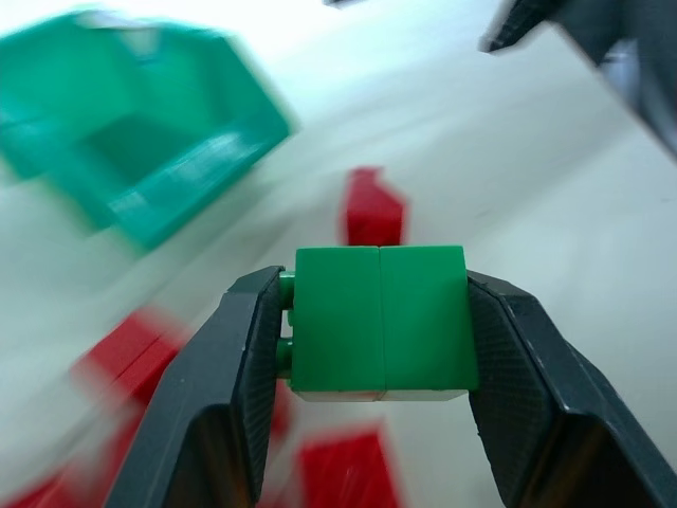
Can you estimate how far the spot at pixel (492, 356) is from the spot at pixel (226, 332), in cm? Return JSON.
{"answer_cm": 4.8}

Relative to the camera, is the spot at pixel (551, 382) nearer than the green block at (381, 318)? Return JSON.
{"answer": true}

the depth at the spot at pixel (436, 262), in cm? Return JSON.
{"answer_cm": 9.5}

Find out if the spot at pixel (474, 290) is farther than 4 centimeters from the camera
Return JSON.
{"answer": true}

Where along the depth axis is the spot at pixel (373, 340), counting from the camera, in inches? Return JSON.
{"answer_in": 3.5}

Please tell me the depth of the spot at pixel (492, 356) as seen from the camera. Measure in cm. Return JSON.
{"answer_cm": 7.7}

